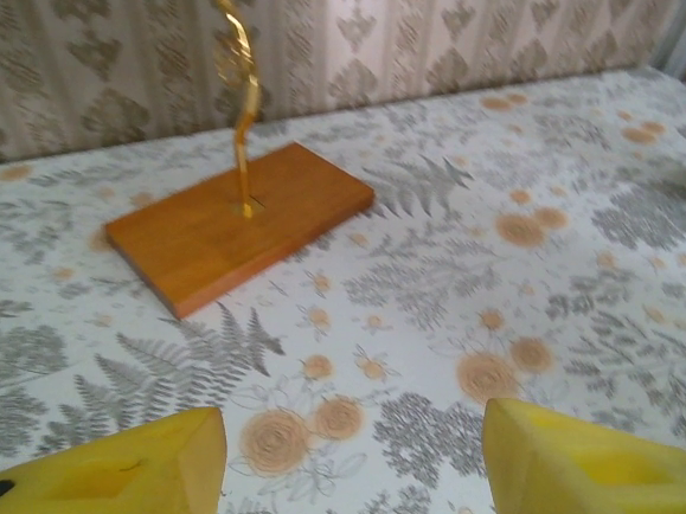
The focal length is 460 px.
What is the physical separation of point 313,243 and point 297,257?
0.022m

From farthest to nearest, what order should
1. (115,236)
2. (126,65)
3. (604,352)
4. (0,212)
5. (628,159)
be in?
1. (628,159)
2. (126,65)
3. (0,212)
4. (115,236)
5. (604,352)

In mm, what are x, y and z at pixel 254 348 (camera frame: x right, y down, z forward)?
(-63, 65, 326)

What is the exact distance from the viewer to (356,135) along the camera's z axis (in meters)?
0.546

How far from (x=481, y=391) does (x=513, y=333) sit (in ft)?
0.197

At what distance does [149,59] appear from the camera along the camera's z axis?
480 millimetres

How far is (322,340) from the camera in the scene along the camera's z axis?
333 millimetres

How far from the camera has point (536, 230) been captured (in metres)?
0.433

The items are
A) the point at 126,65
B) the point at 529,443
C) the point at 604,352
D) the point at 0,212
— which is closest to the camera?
the point at 529,443

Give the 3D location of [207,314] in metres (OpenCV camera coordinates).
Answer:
(-0.101, 0.043, 0.346)

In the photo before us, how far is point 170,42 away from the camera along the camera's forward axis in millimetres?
476

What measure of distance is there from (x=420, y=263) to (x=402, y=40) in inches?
12.97

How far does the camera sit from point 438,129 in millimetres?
564

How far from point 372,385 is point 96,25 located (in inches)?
16.70

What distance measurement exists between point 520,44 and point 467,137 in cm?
21.0

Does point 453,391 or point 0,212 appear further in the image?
point 0,212

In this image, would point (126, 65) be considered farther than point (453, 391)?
Yes

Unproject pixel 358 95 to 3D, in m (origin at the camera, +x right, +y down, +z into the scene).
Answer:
(0.020, -0.211, 0.600)

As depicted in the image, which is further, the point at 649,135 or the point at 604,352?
the point at 649,135

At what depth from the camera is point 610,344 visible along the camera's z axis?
341 millimetres

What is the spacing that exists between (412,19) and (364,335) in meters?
0.419

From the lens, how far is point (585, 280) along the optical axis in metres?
0.387

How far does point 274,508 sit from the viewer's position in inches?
9.90
